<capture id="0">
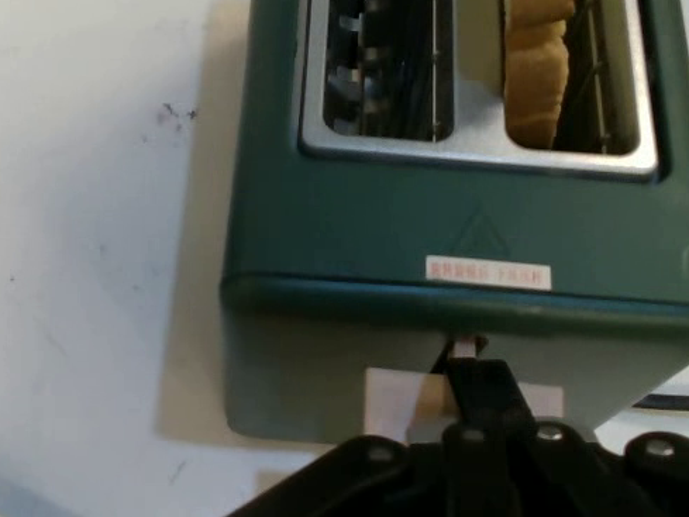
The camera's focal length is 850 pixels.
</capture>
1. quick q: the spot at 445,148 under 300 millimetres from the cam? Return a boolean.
true
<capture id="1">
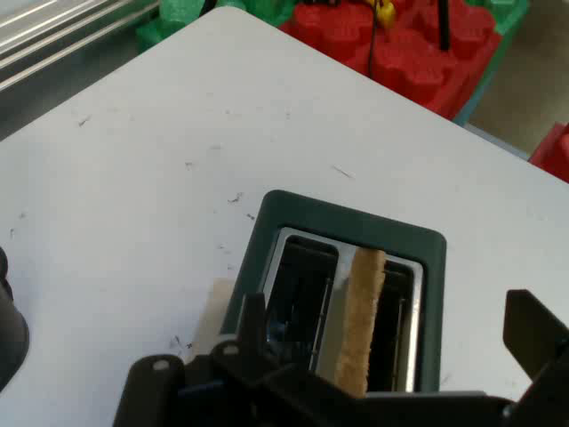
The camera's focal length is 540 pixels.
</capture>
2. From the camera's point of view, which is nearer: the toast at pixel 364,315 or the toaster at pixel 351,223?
toast
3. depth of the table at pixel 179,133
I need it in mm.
600
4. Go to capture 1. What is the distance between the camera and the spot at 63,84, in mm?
645
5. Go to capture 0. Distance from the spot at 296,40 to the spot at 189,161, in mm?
174
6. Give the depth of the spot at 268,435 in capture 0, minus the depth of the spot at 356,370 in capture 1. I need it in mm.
88
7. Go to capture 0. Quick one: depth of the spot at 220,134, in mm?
399
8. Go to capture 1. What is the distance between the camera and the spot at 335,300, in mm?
310
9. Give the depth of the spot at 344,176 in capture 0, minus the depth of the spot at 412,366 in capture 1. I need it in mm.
-83
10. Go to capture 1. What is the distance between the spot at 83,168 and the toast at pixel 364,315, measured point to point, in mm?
398
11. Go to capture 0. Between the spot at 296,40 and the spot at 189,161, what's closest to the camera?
spot at 296,40
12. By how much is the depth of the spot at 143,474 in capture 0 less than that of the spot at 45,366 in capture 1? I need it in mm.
93
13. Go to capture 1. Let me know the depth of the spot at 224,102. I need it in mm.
642
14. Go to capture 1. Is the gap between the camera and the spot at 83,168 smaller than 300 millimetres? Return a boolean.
false
